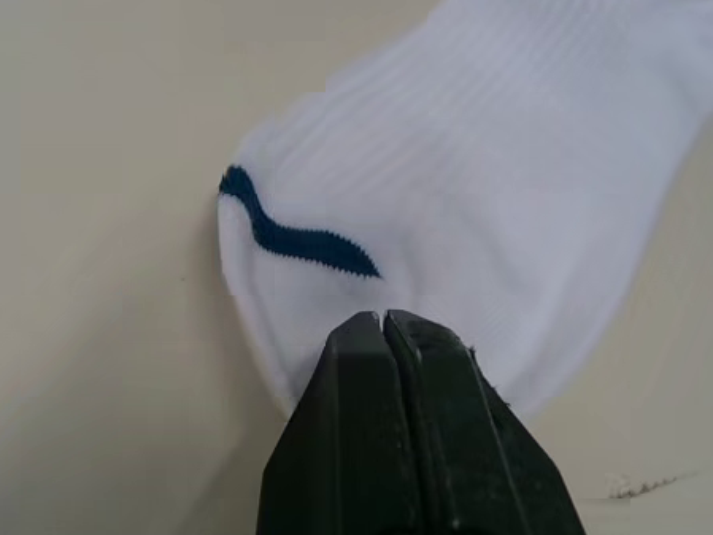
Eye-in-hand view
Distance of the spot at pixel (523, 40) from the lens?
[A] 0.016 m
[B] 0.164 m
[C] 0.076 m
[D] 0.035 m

[B]

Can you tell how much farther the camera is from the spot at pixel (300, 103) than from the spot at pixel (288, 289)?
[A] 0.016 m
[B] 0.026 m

[B]

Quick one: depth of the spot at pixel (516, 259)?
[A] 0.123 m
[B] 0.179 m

[A]

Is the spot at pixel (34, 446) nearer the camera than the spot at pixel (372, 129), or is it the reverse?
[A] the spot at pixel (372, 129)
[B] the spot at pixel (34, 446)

[B]

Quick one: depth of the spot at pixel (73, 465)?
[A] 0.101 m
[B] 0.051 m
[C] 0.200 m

[A]

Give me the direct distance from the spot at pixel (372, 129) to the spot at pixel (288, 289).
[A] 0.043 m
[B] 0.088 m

[A]

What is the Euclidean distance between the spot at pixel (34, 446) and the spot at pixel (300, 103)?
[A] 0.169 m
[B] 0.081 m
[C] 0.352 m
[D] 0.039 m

[B]

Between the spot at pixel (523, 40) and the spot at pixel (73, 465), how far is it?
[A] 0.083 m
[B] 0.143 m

[B]

